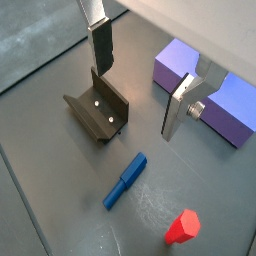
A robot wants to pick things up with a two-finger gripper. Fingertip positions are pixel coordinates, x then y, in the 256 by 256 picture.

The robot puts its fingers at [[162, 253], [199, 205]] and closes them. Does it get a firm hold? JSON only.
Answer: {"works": true}

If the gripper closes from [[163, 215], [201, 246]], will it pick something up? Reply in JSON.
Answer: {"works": true}

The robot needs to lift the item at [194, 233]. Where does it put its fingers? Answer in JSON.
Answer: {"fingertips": [[172, 206], [192, 252]]}

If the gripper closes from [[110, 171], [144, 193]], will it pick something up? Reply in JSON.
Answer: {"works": true}

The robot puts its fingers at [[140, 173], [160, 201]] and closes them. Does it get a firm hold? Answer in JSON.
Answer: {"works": false, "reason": "finger_hits_object"}

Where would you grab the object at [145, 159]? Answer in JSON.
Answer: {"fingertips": [[117, 172], [134, 193]]}

